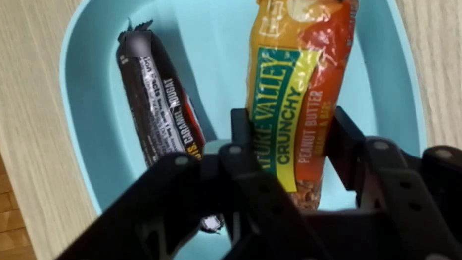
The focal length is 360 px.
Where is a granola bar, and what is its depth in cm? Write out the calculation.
Pixel: (297, 62)
Edges: (249, 71), (339, 92)
Span in pixels = sqrt((339 - 249)^2 + (92 - 71)^2) = 92 px
Real span ≈ 3.7 cm
Distance = focal length * real span / span in pixels = 360 * 3.7 / 92 = 14.5 cm
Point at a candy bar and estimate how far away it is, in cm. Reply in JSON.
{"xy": [161, 106], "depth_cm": 19.8}
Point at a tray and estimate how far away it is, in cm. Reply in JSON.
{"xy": [218, 37], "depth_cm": 21.8}
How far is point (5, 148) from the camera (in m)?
0.252
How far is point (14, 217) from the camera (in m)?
1.080
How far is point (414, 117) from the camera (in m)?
0.177
